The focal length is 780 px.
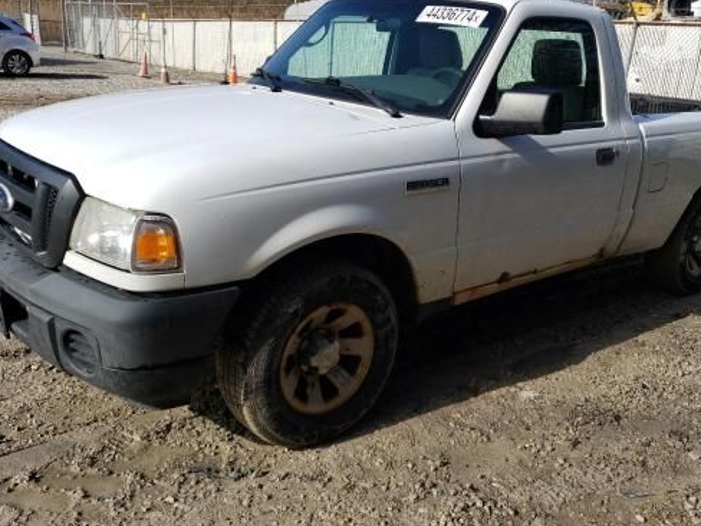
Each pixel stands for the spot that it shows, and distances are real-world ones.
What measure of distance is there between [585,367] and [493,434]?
1.03 m

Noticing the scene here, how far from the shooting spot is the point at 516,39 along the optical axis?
3.80 m

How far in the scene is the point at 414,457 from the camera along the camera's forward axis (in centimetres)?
339

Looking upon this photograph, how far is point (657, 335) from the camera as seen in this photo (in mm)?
4870

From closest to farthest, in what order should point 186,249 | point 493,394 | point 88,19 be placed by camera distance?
point 186,249
point 493,394
point 88,19

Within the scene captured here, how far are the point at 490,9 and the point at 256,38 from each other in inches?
827

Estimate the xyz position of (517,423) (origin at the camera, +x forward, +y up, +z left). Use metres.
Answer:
(3.72, -0.76, -0.80)

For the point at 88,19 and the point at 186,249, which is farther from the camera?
the point at 88,19

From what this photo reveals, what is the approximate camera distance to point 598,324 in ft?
16.5

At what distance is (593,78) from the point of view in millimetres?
4260

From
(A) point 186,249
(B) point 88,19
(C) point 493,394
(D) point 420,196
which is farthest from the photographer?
(B) point 88,19

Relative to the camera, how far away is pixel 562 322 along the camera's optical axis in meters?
5.01

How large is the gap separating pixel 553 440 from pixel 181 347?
5.90 feet

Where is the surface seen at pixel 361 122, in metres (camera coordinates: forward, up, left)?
(3.40, 0.62, -0.05)

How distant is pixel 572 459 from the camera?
3.46 meters

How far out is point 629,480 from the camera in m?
3.31

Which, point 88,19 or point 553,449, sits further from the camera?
point 88,19

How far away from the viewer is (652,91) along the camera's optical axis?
13.5 m

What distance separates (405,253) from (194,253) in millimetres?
1025

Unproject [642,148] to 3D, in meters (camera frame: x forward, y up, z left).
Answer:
(4.44, 0.66, -1.69)

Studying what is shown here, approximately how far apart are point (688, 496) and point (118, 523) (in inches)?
88.7

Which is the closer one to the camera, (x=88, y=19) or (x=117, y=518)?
(x=117, y=518)

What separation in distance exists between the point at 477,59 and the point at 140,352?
6.81 feet
